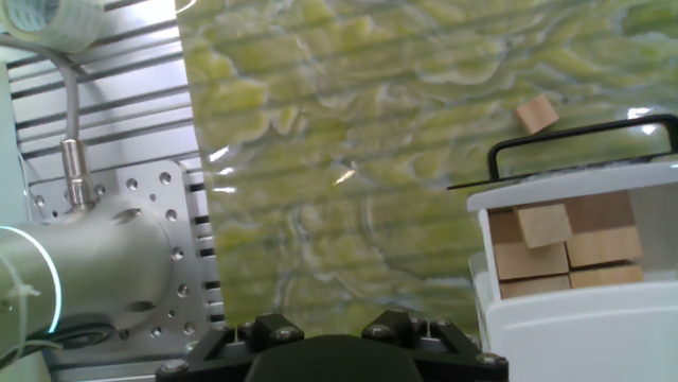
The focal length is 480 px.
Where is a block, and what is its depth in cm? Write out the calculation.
Position in the image: (545, 222)
Edges: (540, 205), (548, 244)
Apparent span = sqrt((548 - 540)^2 + (244 - 205)^2) = 40 px
True span: about 2.7 cm
Distance = focal length * true span / apparent span = 480 * 2.7 / 40 = 32.4 cm
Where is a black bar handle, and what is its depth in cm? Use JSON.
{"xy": [660, 118], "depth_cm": 33.9}
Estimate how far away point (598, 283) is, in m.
0.35
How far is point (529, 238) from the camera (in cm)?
33.2
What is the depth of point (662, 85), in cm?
47.6
